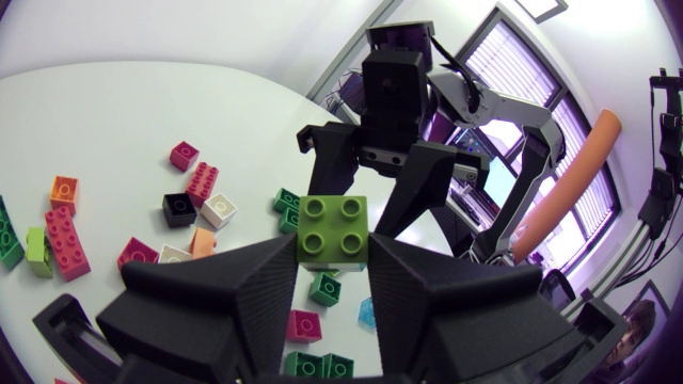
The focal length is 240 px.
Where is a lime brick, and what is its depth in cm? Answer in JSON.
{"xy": [332, 223], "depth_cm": 10.8}
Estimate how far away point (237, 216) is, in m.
0.299
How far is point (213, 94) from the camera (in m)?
0.500
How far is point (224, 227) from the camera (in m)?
0.271
